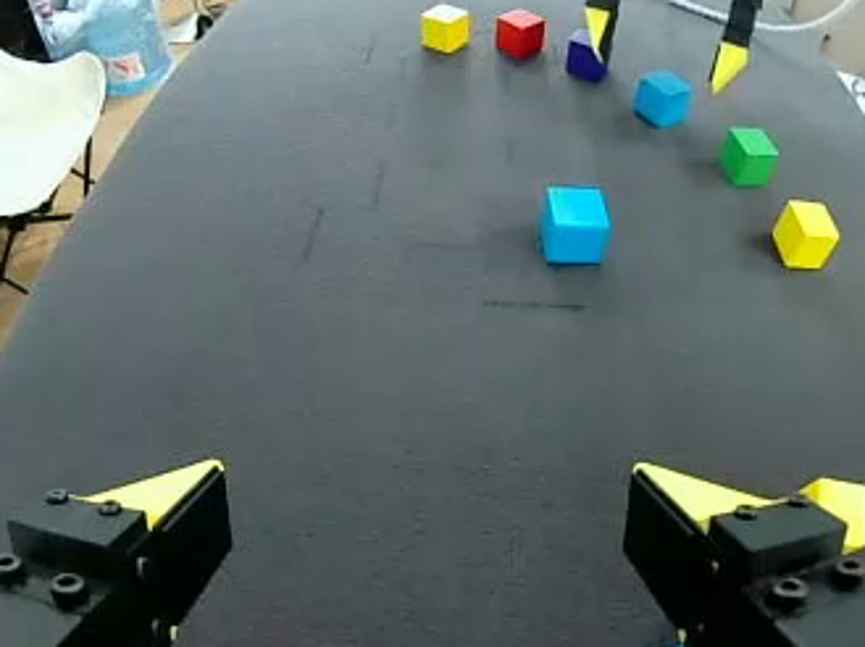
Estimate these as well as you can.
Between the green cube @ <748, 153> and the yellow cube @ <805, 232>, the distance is 3 inches.
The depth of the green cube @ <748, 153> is 13 inches.
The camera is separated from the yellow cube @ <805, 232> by 11 inches.
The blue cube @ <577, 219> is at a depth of 11 inches.
